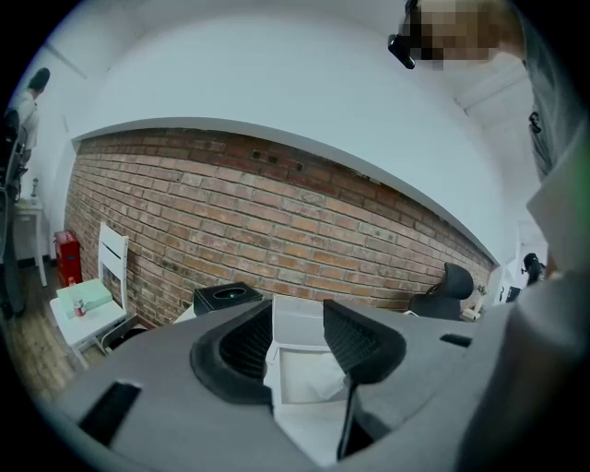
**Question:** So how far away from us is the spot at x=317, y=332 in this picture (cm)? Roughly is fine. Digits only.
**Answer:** 35

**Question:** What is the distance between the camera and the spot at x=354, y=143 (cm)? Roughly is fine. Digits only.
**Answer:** 43

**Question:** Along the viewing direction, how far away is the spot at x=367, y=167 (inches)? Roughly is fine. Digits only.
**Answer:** 19

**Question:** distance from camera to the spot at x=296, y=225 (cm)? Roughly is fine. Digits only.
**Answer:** 56

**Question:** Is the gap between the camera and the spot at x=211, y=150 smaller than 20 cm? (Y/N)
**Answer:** N

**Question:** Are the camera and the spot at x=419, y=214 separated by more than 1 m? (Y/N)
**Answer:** N

